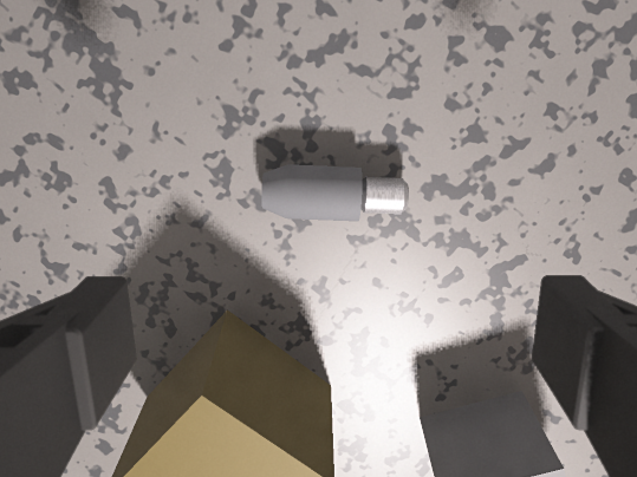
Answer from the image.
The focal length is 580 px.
the cube at pixel (228,436) camera range	15.5 cm
line length the cube at pixel (228,436) to the plug at pixel (330,193)	7.1 cm
depth reading for pixel (440,182)	17.7 cm
camera range to the plug at pixel (330,193)	16.2 cm
camera-to-pixel (210,155) distance	17.4 cm
